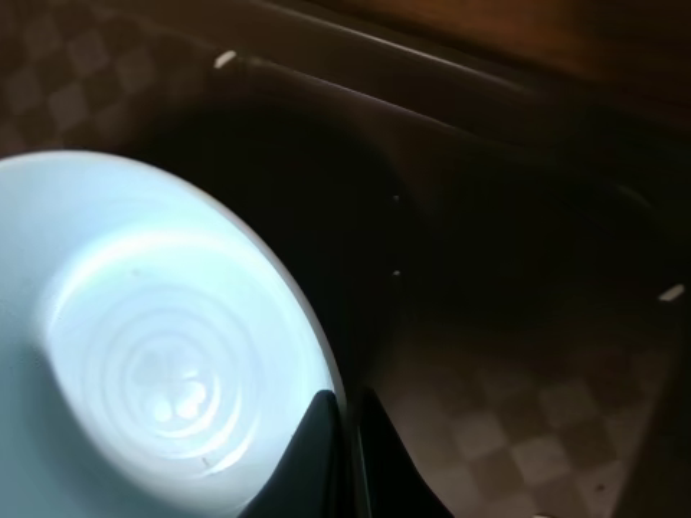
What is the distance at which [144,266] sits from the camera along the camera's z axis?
132 mm

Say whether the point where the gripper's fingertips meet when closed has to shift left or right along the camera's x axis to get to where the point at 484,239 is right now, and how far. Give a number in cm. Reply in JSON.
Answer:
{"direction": "right", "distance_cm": 4.1}

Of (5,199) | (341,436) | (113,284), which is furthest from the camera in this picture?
(113,284)

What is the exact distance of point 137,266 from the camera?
132 mm

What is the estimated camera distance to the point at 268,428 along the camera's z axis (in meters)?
0.133

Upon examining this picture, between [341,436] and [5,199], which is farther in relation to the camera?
[5,199]

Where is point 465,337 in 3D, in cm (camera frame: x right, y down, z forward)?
(3.3, 2.2, 13.1)

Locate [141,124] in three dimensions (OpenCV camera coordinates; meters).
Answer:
(-0.063, -0.042, 0.143)

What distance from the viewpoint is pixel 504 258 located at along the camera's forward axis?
0.425 feet

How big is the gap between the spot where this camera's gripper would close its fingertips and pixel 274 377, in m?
0.040

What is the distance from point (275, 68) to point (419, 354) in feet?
0.306

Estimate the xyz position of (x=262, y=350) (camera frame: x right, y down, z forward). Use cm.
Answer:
(-2.3, 2.6, 13.1)

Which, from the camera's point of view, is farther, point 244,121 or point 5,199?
point 244,121

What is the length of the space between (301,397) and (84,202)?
7.8 centimetres

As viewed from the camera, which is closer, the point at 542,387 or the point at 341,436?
the point at 341,436

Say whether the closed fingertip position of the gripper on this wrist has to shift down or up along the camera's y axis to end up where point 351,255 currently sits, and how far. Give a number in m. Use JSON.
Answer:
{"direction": "up", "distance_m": 0.035}

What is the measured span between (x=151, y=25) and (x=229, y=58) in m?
0.028

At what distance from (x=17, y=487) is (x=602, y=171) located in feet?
0.604

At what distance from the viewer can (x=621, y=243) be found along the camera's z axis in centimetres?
12.5

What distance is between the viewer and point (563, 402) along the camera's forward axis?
0.420ft

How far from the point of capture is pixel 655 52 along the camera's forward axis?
0.124 m

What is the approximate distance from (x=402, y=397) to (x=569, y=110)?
0.301 feet

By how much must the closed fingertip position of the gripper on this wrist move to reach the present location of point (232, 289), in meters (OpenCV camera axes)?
(-0.030, -0.026, 0.036)

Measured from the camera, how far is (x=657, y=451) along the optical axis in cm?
12.5

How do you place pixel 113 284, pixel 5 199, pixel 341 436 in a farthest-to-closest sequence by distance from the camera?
pixel 113 284, pixel 5 199, pixel 341 436

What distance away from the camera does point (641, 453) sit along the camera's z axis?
125 millimetres

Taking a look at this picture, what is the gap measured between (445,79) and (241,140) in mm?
61
